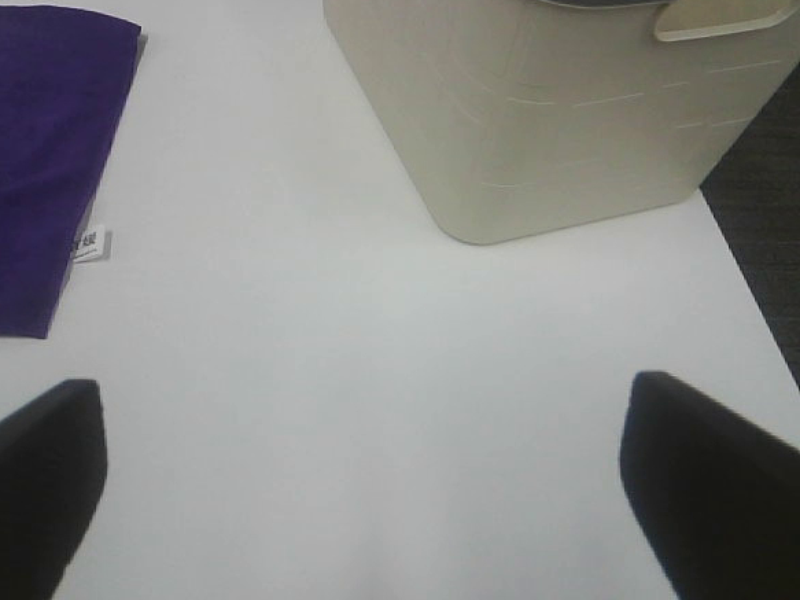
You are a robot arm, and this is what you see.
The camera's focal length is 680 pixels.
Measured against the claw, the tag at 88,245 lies left.
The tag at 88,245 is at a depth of 43.5 cm.
